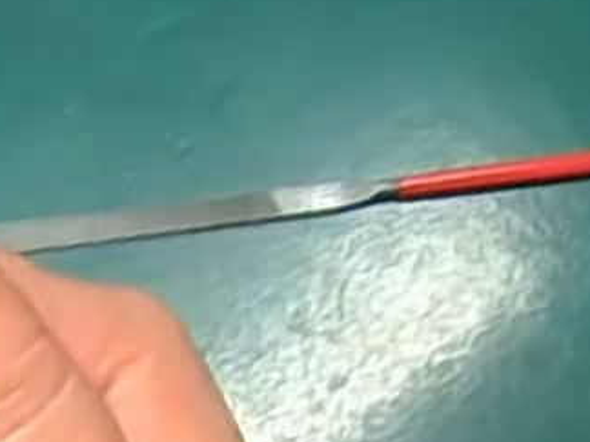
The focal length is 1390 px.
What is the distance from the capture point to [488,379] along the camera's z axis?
0.992 ft

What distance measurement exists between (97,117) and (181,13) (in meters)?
0.034

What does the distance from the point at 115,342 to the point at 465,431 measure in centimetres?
14.8

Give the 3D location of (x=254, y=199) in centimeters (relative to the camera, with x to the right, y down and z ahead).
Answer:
(-0.9, -0.5, 31.1)

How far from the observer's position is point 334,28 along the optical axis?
1.094 ft

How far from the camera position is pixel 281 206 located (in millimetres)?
311

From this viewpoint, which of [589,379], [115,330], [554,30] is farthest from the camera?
[554,30]

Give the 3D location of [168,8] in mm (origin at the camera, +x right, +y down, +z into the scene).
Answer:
(-30, -51, 330)

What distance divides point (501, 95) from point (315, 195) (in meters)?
0.051

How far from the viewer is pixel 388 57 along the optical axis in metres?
0.331

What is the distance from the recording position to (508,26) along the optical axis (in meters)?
0.338

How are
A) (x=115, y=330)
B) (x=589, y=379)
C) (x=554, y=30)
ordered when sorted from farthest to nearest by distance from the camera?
(x=554, y=30)
(x=589, y=379)
(x=115, y=330)

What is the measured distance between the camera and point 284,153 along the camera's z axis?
31.8 centimetres

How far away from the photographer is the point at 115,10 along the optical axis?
329 mm

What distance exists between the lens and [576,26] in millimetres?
340

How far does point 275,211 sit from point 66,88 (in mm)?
58

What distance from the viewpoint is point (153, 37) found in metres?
0.327

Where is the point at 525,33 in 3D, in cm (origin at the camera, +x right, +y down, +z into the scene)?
(5.4, -4.5, 33.7)

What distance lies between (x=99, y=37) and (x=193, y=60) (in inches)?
0.91

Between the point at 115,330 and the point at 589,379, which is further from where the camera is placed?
the point at 589,379

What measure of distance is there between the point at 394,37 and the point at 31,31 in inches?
3.38
